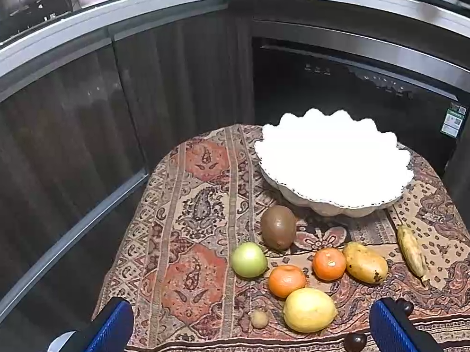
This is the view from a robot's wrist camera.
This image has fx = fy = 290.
How far is it from the white scalloped bowl seen at (333, 166) over to the lemon seen at (309, 310)?
A) 8.8 inches
B) 12.8 inches
C) 6.1 inches
=> B
The kiwi seen at (279, 227) — how wide is it in reality?
A) 2.9 inches
B) 1.3 inches
C) 1.9 inches
=> C
Determine whether the lemon seen at (309, 310) or the kiwi seen at (279, 227) is closer to the camera.
A) the kiwi
B) the lemon
=> B
Before I do anything, I need to know how wide the green apple seen at (249, 259) is.
A) 1.9 inches
B) 0.5 inches
C) 1.0 inches
D) 0.3 inches
=> A
What's the depth of the green apple seen at (249, 259) in this frame?
A) 2.0 inches
B) 3.9 inches
C) 14.8 inches
D) 7.6 inches
=> C
The mango seen at (366, 262) is how far from the camera?
A) 8.1 inches
B) 26.0 inches
C) 14.5 inches
=> C
Which is nearer to us in this shot, the tiny brownish fruit seen at (258, 318) or the small cloth-covered table seen at (189, 274)?
A) the small cloth-covered table
B) the tiny brownish fruit
=> B
